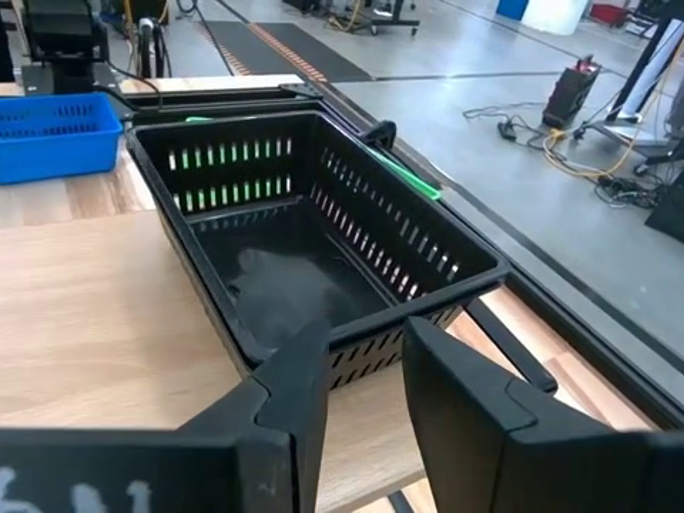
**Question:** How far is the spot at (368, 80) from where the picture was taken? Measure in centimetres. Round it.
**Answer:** Approximately 377 centimetres.

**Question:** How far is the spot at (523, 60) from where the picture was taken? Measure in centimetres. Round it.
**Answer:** Approximately 488 centimetres.

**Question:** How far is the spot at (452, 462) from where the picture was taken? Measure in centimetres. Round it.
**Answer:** Approximately 8 centimetres.

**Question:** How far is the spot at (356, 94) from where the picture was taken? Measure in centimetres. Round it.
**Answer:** Approximately 348 centimetres.

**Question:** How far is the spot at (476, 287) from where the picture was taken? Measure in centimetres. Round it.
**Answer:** Approximately 20 centimetres.

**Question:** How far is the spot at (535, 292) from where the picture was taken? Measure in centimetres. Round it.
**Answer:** Approximately 50 centimetres.

